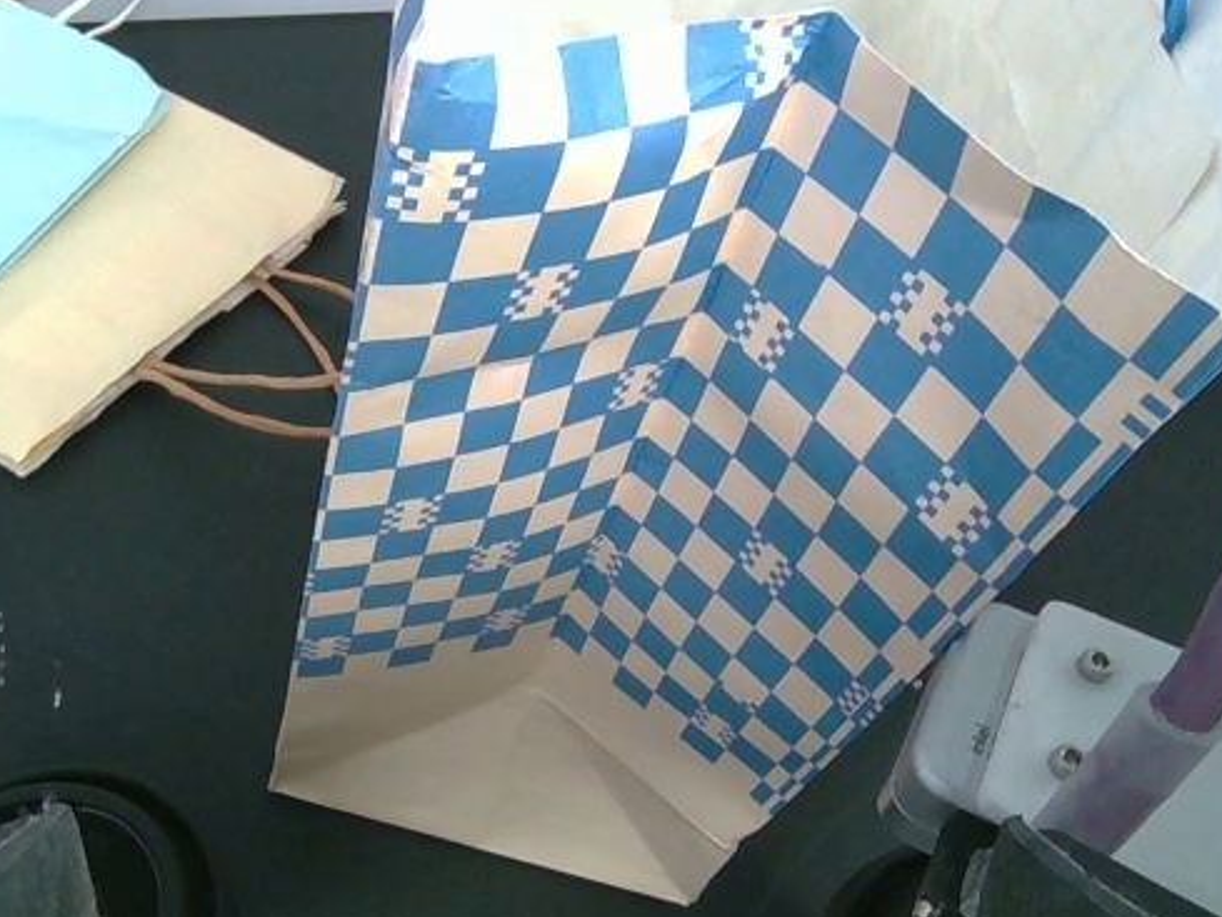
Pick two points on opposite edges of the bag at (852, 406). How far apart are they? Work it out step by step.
True size ≈ 11.6 cm
Opposite edges: (357, 326), (1134, 452)
Apparent size = √((1134 − 357)² + (452 − 326)²) = 787 px
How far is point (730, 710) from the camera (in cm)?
24.2
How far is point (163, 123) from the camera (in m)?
0.487
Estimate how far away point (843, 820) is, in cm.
36.8
